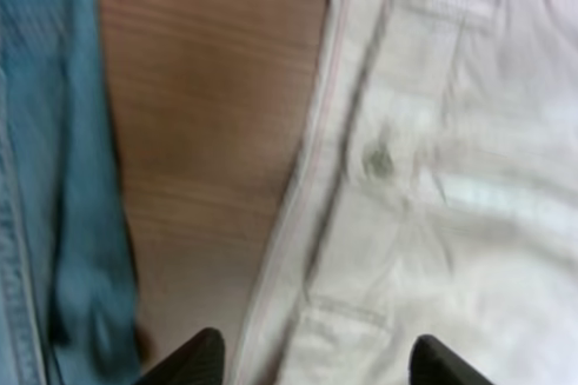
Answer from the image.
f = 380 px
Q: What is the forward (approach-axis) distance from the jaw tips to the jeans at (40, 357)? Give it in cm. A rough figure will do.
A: 7 cm
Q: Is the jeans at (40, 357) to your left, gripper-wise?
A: yep
